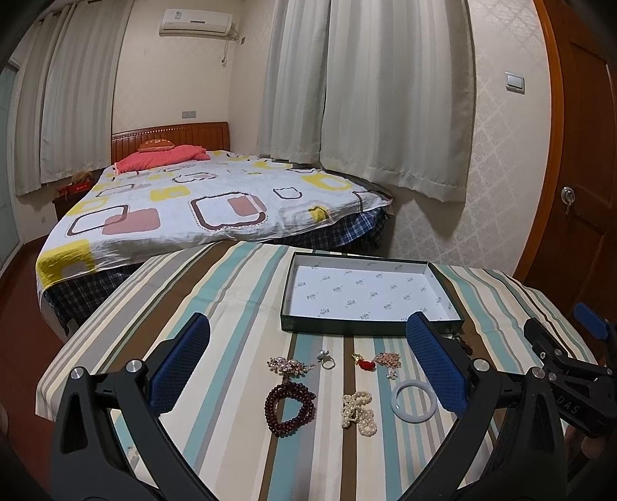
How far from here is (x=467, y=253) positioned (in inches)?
36.17

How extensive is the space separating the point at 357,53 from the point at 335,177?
2.420ft

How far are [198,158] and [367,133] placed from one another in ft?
5.227

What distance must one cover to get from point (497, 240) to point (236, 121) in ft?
8.660

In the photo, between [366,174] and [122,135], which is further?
[122,135]

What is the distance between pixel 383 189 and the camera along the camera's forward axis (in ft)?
3.872

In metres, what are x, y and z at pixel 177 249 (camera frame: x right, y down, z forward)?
(-0.370, 0.001, 0.598)

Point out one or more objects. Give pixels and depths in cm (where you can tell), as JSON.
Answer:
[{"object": "pearl strand", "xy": [359, 413]}, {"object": "dark red bead bracelet", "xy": [289, 407]}, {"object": "bed", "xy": [201, 204], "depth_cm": 76.4}, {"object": "ring", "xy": [327, 360]}, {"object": "brooch", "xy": [289, 365], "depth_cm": 30.5}, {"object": "white bangle", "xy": [413, 400]}]

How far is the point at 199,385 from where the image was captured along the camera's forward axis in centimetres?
25.5

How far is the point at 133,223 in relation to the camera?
0.569 metres

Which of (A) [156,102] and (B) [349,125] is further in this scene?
(A) [156,102]

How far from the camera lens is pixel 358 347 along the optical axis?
0.347 m

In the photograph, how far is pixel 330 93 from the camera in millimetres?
1121

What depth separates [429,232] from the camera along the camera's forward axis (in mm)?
1052

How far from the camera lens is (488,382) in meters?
0.052

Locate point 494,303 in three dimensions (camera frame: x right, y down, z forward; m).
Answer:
(0.459, 0.134, 0.448)

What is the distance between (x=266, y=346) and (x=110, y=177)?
199.8 centimetres
